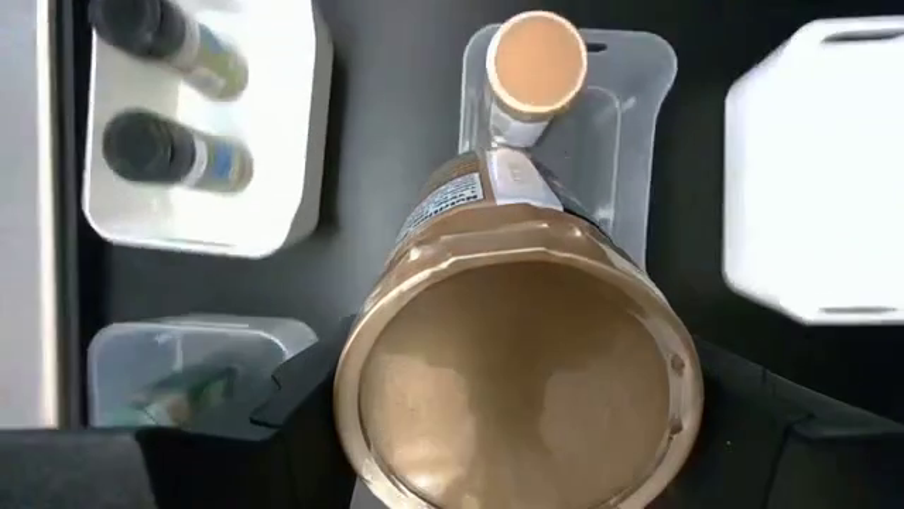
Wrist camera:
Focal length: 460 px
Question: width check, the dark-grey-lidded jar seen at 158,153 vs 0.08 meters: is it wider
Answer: No

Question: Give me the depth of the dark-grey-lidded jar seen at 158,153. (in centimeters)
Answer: 27.5

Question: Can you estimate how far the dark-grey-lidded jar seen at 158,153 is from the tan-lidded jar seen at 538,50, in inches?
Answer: 9.3

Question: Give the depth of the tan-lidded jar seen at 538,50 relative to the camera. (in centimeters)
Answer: 26.7

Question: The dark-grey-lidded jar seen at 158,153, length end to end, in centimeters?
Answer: 10.6

